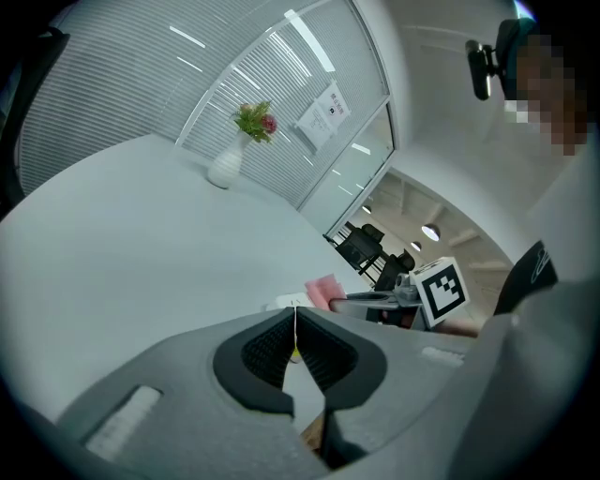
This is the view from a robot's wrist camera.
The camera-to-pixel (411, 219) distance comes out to 4354 mm.
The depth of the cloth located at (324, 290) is 223 mm.
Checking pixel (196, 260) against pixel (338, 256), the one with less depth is pixel (196, 260).
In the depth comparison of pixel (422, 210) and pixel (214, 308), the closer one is pixel (214, 308).
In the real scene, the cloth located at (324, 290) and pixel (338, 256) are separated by 543 mm, point to point.
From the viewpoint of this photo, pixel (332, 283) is 221 mm away.
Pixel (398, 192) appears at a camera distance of 4216 mm.
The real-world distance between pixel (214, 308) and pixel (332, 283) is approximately 172 mm.
